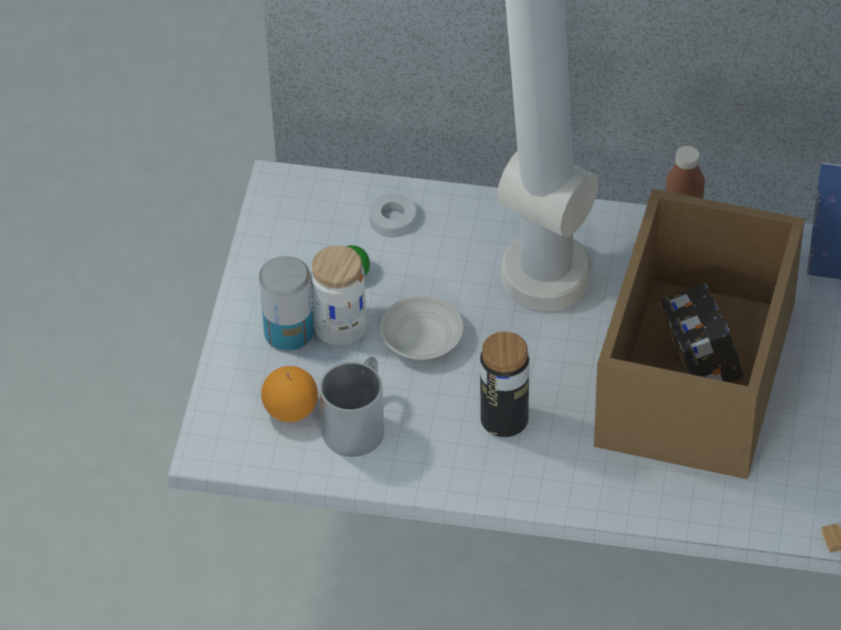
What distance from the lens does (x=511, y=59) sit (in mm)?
3746

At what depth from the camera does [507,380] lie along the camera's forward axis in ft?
12.632

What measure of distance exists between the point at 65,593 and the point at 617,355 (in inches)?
43.57

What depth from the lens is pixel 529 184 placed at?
3.925 m

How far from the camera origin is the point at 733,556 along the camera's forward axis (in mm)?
3847

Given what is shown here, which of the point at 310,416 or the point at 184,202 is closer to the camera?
the point at 310,416

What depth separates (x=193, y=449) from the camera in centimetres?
394.4

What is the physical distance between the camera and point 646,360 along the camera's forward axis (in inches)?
158.25

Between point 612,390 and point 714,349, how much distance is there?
15.7 cm

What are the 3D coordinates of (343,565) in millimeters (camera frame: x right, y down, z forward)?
(-116, 375, 4605)

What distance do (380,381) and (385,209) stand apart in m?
0.377

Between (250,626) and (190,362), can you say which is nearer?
(250,626)

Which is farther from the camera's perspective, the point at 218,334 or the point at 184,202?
the point at 184,202

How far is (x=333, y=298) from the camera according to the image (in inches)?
156.23

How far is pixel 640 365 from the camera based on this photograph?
3.801 metres

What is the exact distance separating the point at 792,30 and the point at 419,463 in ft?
2.545

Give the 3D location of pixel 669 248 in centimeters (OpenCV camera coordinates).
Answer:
(32.7, -8.8, 404.6)
